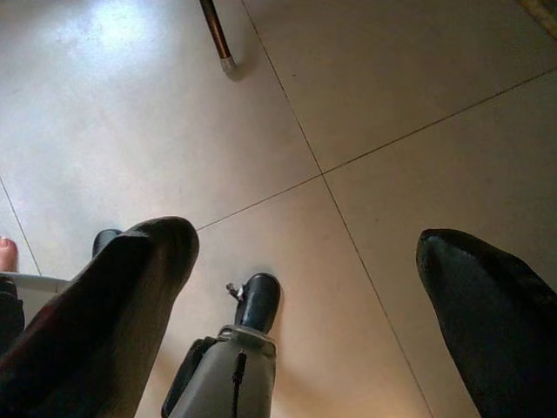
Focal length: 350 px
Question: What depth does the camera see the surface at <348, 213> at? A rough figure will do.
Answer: 65 cm

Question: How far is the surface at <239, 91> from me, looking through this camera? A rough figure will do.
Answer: 66 cm

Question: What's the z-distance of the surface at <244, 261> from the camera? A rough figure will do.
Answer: 66 cm

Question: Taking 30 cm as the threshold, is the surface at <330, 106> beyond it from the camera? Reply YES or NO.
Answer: YES

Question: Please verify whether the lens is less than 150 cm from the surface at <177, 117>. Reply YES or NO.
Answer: YES

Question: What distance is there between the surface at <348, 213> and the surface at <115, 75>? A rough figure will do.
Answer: 52 cm

